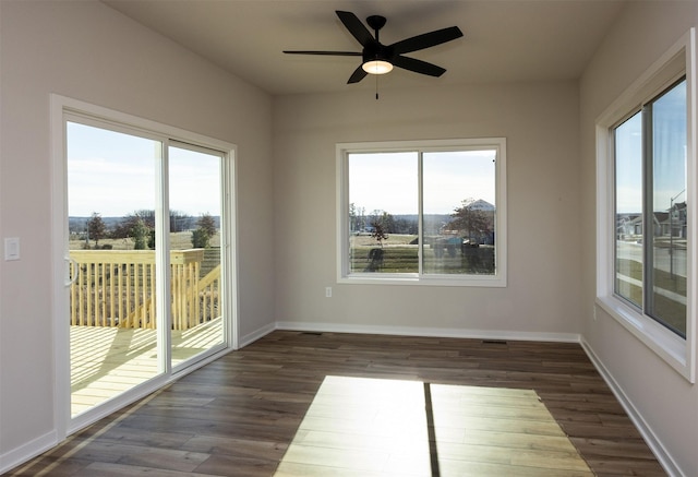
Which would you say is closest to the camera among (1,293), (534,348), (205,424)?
(1,293)

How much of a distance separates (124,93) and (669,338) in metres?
3.69

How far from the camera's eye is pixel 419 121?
5.50 metres

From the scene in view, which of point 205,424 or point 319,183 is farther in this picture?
point 319,183

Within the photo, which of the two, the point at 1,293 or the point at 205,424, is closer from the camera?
the point at 1,293

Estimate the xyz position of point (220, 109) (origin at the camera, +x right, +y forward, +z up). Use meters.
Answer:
(-1.18, 4.75, 1.19)

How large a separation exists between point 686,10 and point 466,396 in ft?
8.64

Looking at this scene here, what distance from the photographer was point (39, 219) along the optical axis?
9.41ft

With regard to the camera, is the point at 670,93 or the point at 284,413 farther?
the point at 284,413

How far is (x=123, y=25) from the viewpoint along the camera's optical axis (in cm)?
353

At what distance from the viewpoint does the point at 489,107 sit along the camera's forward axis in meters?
5.36

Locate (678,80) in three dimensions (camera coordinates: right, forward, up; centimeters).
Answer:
(173, 271, 83)

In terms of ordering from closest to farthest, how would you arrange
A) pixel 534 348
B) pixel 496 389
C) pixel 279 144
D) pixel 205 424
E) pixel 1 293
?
pixel 1 293, pixel 205 424, pixel 496 389, pixel 534 348, pixel 279 144

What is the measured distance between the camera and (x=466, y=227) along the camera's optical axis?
5578 mm

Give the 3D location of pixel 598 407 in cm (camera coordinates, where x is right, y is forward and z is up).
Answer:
(166, 344, -113)

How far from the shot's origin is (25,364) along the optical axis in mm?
2785

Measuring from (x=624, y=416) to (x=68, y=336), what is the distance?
3484 millimetres

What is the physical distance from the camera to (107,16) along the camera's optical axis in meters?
3.37

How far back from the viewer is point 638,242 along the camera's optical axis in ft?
11.3

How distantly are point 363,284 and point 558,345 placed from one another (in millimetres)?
2094

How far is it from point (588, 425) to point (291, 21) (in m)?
3.33

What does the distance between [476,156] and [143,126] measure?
3381 mm

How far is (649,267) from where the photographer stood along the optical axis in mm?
3223
